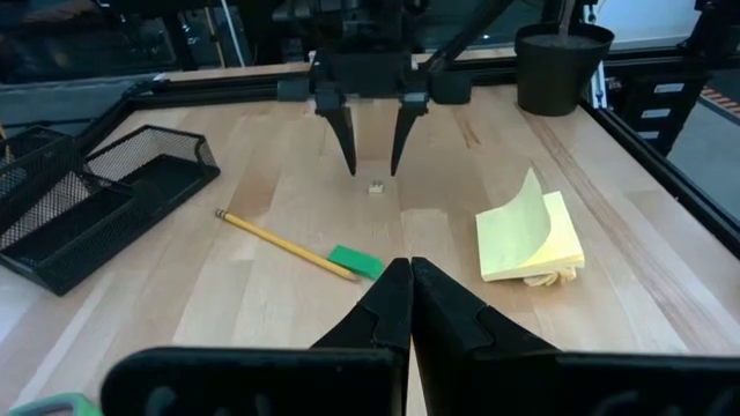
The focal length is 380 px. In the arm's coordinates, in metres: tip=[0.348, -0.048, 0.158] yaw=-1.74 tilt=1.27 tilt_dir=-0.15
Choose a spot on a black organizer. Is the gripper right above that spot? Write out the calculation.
Black organizer: pixel (83, 206)
Going straight down, the gripper lands: below the picture
Offset right in the picture ≈ -0.321 m
Offset up in the picture ≈ 0.233 m
Picture right, in the arm's axes = (cos(yaw), sin(yaw)) = (cos(-1.74), sin(-1.74)) = (-0.168, -0.986)
Picture up, in the arm's axes = (-sin(yaw), cos(yaw)) = (0.986, -0.168)
Move = offset right × picture right + offset up × picture up = -0.321 × (-0.168, -0.986) + 0.233 × (0.986, -0.168) = (0.284, 0.277) m
New position = tip + move = (0.348, -0.048) + (0.284, 0.277) = (0.632, 0.229) m
Length of the move = √(0.284² + 0.277²) = 0.397 m
Lined up (within 0.02 m)? 0.397 ≥ 0.02, so no
